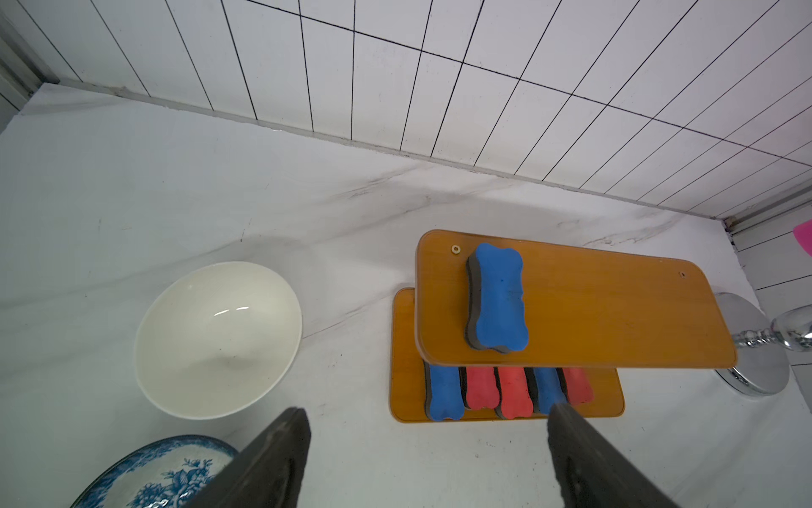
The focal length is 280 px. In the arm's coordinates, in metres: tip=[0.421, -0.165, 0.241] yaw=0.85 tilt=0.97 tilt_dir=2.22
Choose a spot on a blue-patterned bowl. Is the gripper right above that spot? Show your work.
Blue-patterned bowl: at (159, 477)
Going straight down, the gripper lands at: (359, 412)
Offset right in the image ≈ -0.151 m
Offset up in the image ≈ -0.041 m
Image right, in the arm's axes = (cos(yaw), sin(yaw)) = (cos(0.85), sin(0.85)) = (0.660, 0.751)
Image up, in the arm's axes = (-sin(yaw), cos(yaw)) = (-0.751, 0.660)
Move = offset right × image right + offset up × image up = -0.151 × (0.660, 0.751) + (-0.041) × (-0.751, 0.660) = (-0.069, -0.140) m
Goal = tip + move = (0.421, -0.165) + (-0.069, -0.140) = (0.352, -0.305) m
Length of the move = √((-0.069)² + (-0.140)²) = 0.156 m
Lined up (within 0.02 m)? 0.156 ≥ 0.02, so no
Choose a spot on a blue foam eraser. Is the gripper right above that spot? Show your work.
Blue foam eraser: at (542, 376)
Going straight down, the gripper lands at: (359, 412)
Offset right in the image ≈ 0.193 m
Offset up in the image ≈ 0.034 m
Image right, in the arm's axes = (cos(yaw), sin(yaw)) = (cos(0.85), sin(0.85)) = (0.660, 0.751)
Image up, in the arm's axes = (-sin(yaw), cos(yaw)) = (-0.751, 0.660)
Move = offset right × image right + offset up × image up = 0.193 × (0.660, 0.751) + 0.034 × (-0.751, 0.660) = (0.102, 0.167) m
Goal = tip + move = (0.421, -0.165) + (0.102, 0.167) = (0.523, 0.002) m
Length of the move = √(0.102² + 0.167²) = 0.196 m
Lined up (within 0.02 m)? 0.196 ≥ 0.02, so no
